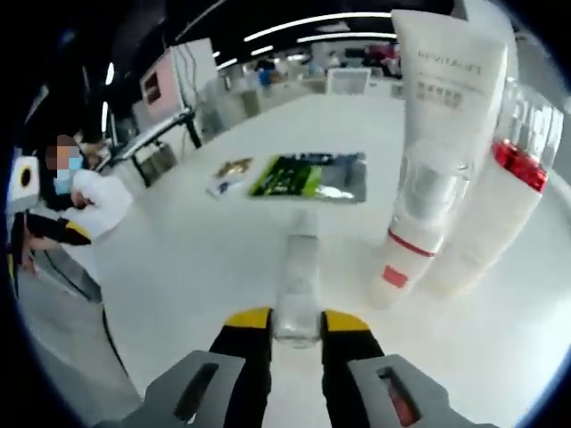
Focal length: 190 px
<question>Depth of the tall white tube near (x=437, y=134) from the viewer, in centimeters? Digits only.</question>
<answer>6.3</answer>
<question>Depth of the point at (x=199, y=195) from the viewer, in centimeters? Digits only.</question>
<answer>29.2</answer>
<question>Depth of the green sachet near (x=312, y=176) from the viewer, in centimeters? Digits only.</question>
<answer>26.3</answer>
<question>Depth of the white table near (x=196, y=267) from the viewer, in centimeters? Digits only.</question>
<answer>18.7</answer>
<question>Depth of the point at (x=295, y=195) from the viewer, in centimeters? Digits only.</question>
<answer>24.0</answer>
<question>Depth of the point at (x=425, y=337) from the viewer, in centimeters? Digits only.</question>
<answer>10.1</answer>
